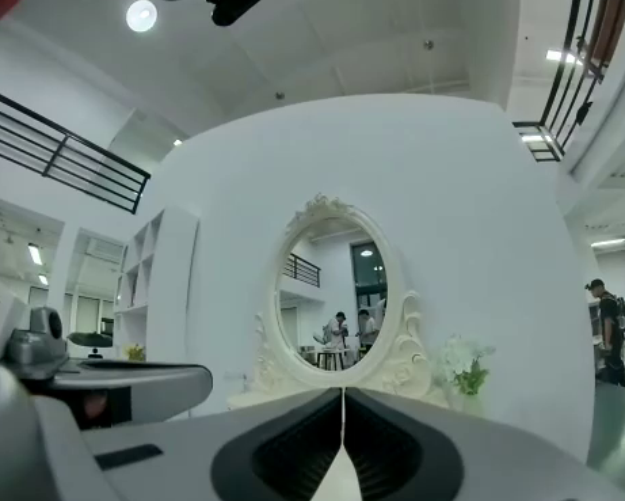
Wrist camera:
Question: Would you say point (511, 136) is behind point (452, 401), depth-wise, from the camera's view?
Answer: yes

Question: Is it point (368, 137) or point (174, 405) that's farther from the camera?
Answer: point (368, 137)

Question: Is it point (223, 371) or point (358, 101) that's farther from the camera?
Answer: point (358, 101)

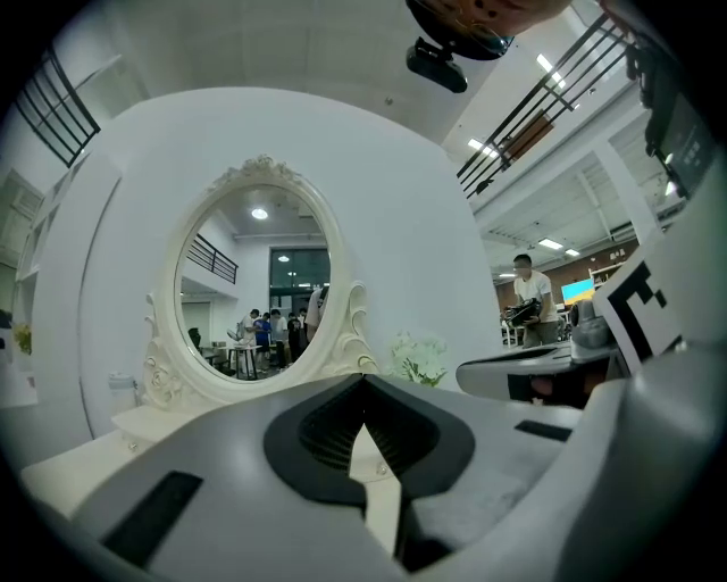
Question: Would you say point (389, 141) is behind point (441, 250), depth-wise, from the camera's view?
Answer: yes

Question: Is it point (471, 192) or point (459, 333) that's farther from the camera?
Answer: point (471, 192)

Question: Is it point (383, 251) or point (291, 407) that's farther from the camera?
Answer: point (383, 251)

